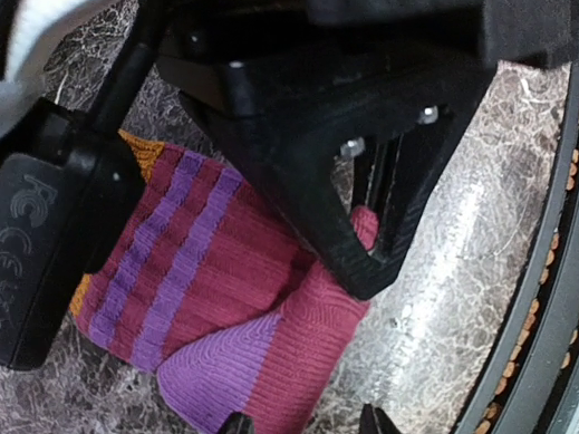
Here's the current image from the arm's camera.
The distance from the camera to pixel [447, 75] is 7.2 cm.
Straight-line distance, pixel [234, 299] to pixel [162, 166]: 5.8 cm.
As for pixel [162, 166] and pixel [75, 59], the farther away is pixel [75, 59].
Pixel [500, 286] appears at a camera distance of 14.3 cm.
Relative to the camera, pixel [514, 224] sits at a depth of 14.9 cm.
